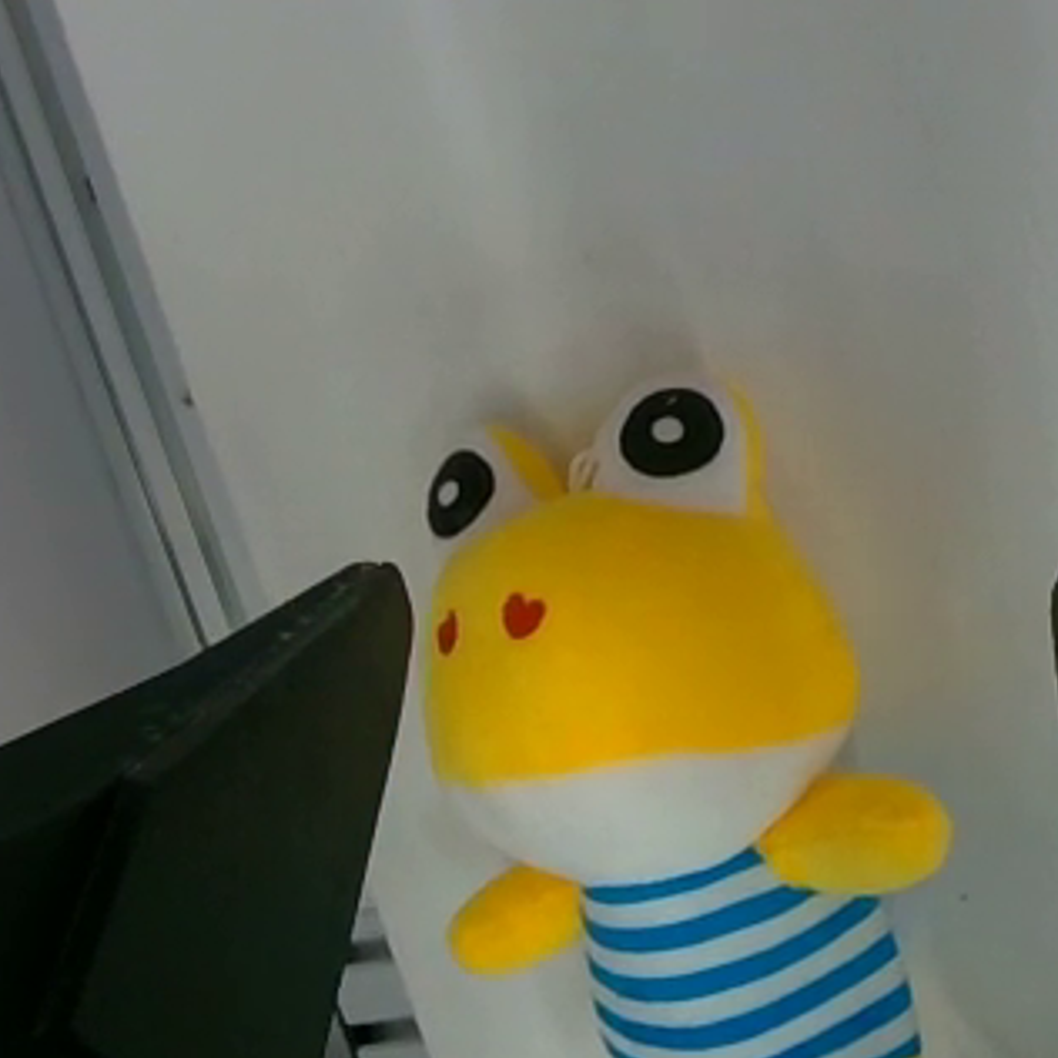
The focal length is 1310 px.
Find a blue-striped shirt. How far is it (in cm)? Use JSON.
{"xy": [748, 992], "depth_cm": 29.8}
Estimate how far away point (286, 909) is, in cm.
10.9
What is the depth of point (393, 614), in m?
0.144
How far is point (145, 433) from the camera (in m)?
0.427
